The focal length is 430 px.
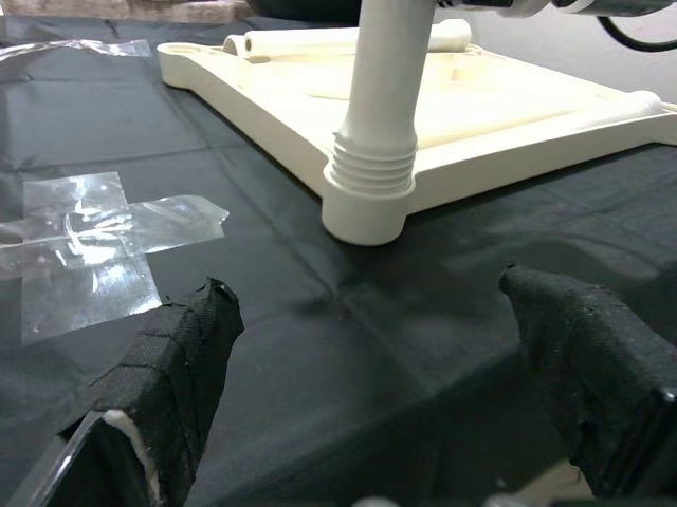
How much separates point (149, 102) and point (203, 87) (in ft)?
0.164

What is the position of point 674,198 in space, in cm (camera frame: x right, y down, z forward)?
(26.6, -4.1, 33.5)

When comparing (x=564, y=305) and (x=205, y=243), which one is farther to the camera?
(x=205, y=243)

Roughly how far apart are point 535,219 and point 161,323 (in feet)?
0.871

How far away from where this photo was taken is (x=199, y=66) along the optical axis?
391 millimetres

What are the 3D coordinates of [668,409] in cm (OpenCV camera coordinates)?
(4.6, 2.2, 5.9)

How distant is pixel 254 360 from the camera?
168 mm

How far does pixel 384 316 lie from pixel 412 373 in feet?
0.107

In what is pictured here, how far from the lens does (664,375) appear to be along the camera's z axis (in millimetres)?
61

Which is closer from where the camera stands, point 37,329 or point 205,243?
point 37,329

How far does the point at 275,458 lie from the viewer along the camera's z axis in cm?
13.9

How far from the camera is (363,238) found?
0.235 meters

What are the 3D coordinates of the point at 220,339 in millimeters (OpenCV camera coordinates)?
(-25, 19, 89)

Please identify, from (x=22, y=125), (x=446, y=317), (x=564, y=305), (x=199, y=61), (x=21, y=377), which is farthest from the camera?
(x=199, y=61)

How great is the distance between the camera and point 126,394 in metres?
0.060

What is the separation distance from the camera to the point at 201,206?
253 millimetres

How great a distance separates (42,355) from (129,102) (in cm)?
28.7

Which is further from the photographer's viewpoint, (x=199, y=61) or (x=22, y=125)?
(x=199, y=61)

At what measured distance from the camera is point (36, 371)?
156mm

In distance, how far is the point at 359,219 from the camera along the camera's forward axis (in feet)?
0.746

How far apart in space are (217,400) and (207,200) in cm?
19.1

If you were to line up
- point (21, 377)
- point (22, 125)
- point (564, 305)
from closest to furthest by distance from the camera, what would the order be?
point (564, 305), point (21, 377), point (22, 125)

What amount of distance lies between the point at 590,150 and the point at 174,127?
35.2cm
